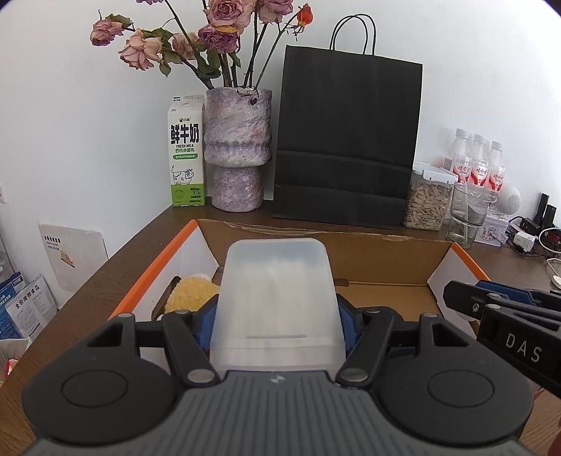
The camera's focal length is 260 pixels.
Distance of the spot at pixel 88,238 from camera < 120 cm? Answer yes or no. Answer: yes
Range to the spot at pixel 225,107? Give it in cm. Leave out the unit. Answer: 41.8
Does the camera see the spot at pixel 414,239 from a shorter distance than the spot at pixel 111,53? Answer yes or no. Answer: yes
